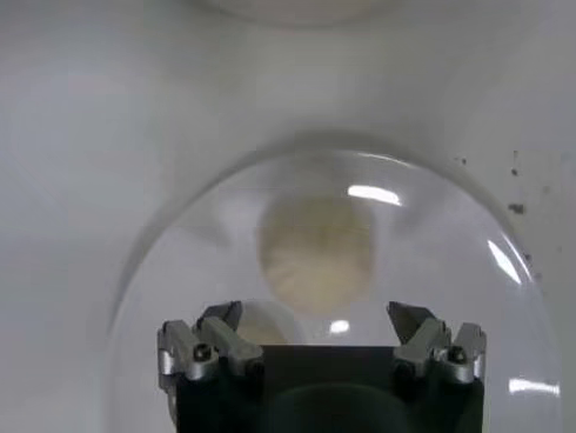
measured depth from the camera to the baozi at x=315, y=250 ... 27 centimeters
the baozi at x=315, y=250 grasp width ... 8 centimeters
